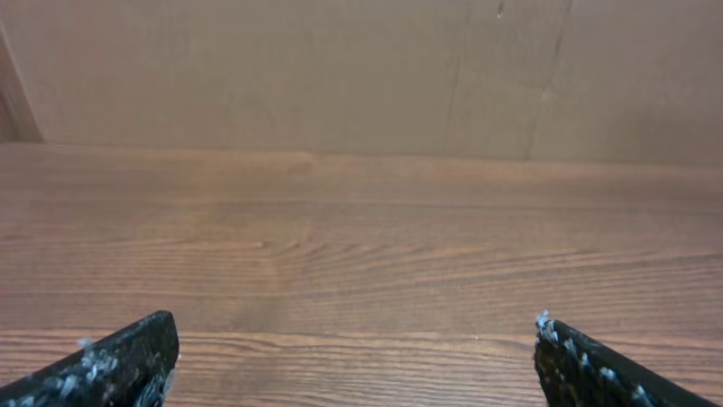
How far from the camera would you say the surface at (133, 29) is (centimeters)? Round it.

53 centimeters

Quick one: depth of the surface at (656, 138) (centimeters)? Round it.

62 centimeters

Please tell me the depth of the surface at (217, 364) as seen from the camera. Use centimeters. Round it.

27 centimeters

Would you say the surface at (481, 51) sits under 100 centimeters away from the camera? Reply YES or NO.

YES

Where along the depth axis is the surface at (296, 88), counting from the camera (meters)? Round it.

0.57 meters

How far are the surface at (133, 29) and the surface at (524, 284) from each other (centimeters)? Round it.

62 centimeters

